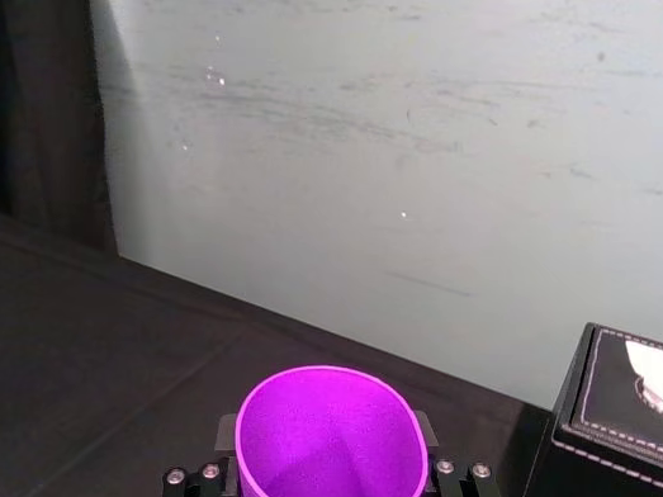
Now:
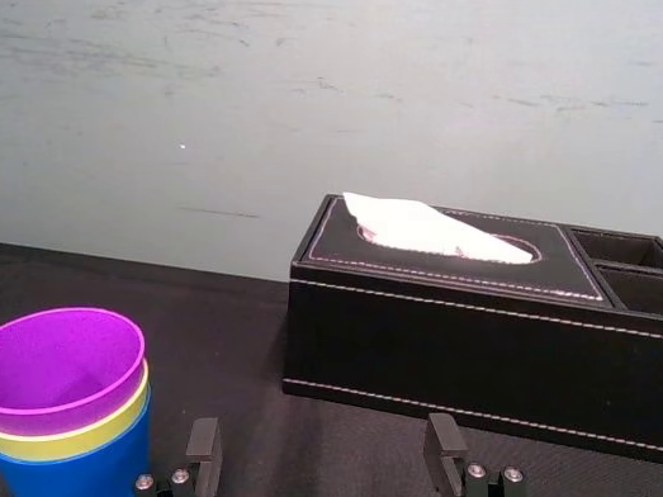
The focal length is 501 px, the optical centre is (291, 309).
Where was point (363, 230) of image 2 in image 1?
[644, 389]
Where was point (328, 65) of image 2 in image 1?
[587, 151]
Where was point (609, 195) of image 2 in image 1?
out of view
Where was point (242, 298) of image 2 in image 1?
[460, 407]
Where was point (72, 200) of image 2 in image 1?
[286, 249]
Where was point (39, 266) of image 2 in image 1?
[262, 329]
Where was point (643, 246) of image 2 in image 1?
out of view
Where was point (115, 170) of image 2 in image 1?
[332, 227]
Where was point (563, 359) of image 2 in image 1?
out of view
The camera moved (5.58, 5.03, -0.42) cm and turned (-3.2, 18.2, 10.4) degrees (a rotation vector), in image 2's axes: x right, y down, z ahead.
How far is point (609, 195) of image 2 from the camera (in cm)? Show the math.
Match in image 1: out of view, so can't triangulate
Depth by eye ≈ 59.6 cm
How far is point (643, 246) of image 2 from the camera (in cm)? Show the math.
Match in image 1: out of view, so can't triangulate
Depth by eye ≈ 34.4 cm
